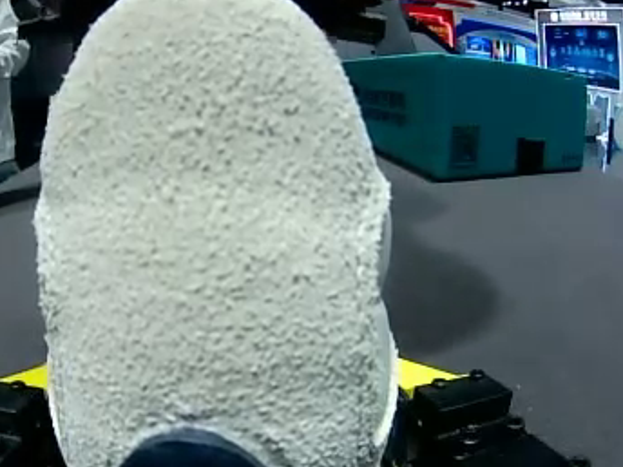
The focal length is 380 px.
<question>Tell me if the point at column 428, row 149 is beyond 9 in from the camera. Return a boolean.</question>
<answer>true</answer>
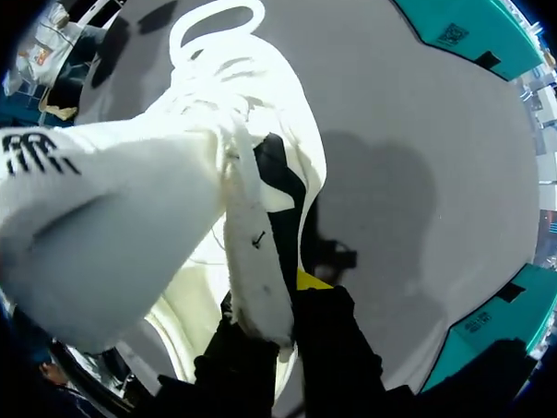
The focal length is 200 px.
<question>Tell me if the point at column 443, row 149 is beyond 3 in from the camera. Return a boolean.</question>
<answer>true</answer>
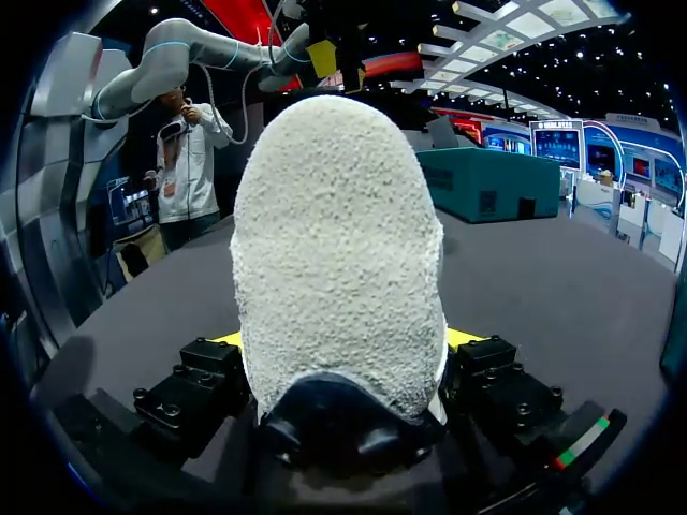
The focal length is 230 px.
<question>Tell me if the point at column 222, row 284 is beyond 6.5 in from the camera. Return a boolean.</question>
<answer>true</answer>
